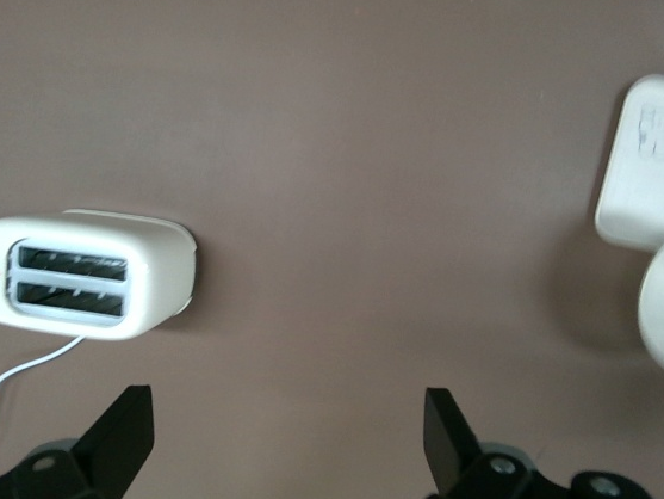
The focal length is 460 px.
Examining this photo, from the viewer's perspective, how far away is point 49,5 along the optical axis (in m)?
0.632

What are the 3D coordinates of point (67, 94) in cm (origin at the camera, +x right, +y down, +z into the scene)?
(-38.2, -22.3, 64.6)

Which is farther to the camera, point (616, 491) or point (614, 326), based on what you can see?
point (614, 326)

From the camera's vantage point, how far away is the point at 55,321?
52.5 centimetres

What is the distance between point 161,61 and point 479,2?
0.445 metres

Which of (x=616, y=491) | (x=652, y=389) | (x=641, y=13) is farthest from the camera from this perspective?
(x=652, y=389)

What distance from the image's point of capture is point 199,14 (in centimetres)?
62.8

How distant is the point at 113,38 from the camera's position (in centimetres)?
63.5

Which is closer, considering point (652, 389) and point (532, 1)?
point (532, 1)

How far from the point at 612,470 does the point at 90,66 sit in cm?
95.4

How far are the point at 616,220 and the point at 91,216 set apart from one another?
2.357 feet

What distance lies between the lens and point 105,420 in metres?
0.126

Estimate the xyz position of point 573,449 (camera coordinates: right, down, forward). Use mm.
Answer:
(352, 291, 685)

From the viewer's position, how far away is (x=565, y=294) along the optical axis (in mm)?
659

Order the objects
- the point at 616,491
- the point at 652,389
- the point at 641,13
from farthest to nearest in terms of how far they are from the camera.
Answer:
the point at 652,389
the point at 641,13
the point at 616,491

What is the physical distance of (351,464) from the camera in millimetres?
697

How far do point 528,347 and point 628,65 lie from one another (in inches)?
16.04

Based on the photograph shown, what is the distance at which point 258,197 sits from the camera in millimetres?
655

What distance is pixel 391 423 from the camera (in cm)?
68.8

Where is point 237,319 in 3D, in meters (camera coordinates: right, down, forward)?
(-0.139, 0.102, 0.677)

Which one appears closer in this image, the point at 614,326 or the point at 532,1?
the point at 532,1

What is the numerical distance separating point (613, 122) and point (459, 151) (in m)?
0.209

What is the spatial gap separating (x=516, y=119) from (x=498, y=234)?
158 mm
